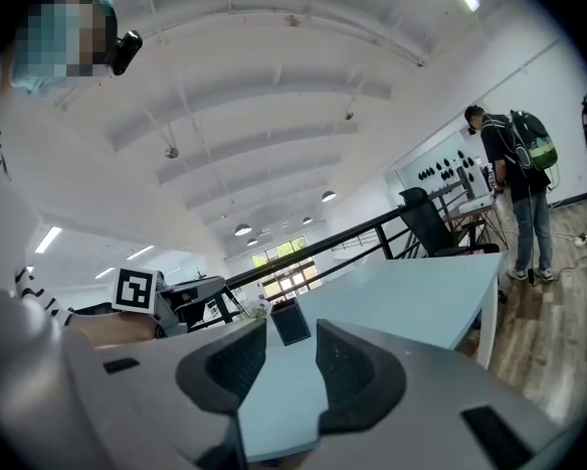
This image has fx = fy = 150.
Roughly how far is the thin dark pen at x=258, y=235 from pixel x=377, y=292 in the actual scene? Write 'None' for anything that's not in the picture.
None
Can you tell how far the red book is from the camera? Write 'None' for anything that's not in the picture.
None
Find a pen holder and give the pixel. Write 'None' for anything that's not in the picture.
x=290, y=323
